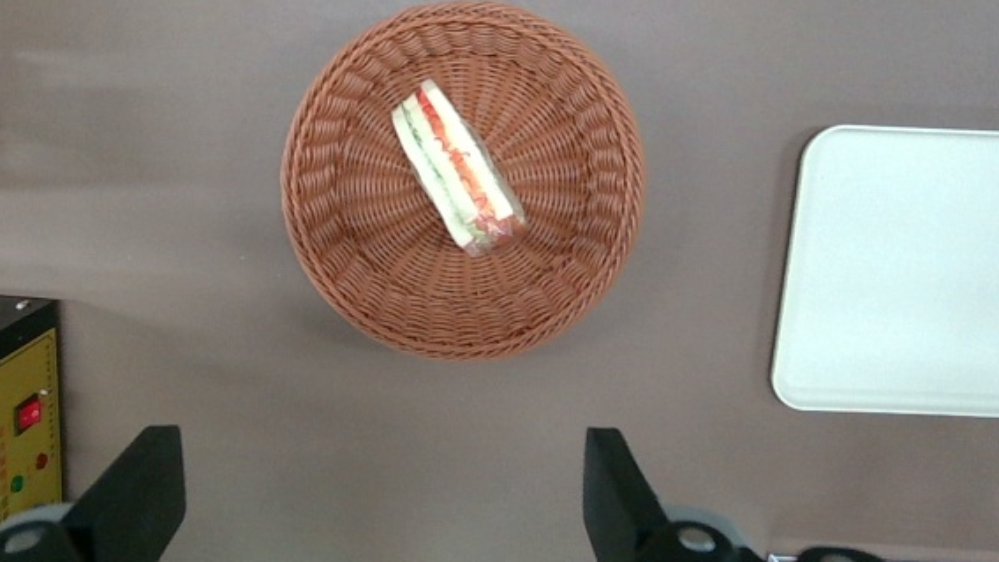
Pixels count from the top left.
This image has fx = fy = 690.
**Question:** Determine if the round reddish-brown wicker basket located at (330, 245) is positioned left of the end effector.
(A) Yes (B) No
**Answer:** A

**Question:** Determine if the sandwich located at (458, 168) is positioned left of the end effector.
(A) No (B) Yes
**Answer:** A

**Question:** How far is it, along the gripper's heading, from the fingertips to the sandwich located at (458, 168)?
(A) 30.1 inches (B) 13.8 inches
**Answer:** B

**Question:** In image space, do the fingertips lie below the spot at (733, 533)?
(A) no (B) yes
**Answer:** A

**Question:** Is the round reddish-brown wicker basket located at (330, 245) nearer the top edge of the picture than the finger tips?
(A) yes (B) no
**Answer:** A

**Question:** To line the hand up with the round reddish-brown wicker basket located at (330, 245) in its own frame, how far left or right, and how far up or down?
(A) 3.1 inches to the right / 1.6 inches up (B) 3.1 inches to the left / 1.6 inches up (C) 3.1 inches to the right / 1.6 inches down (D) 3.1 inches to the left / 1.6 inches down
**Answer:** D

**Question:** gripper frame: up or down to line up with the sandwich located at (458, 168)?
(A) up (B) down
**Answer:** A

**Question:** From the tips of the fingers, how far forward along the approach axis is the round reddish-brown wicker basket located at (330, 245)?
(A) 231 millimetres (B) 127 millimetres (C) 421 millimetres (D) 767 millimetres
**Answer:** C

